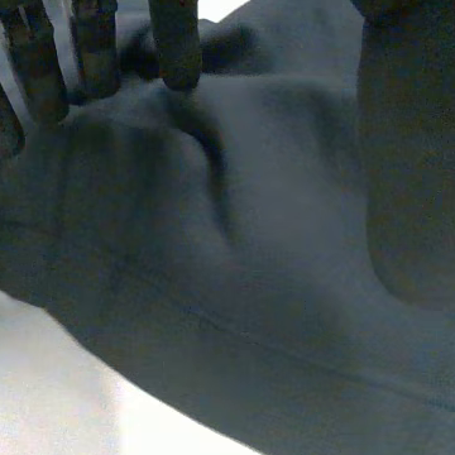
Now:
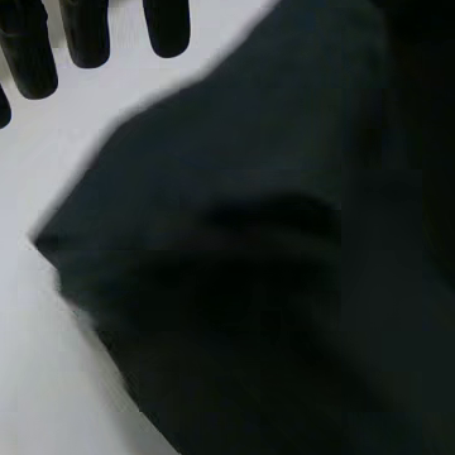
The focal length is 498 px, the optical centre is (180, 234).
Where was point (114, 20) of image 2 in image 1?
out of view
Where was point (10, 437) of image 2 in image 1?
out of view
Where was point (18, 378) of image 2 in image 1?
out of view
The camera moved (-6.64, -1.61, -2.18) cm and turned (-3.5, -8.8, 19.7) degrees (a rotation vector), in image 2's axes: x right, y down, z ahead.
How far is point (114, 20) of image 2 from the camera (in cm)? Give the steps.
Same point in image 1: out of view, so can't triangulate
Estimated depth ≈ 69.7 cm
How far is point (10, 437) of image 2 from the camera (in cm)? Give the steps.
Same point in image 1: out of view, so can't triangulate
Estimated depth ≈ 25.2 cm
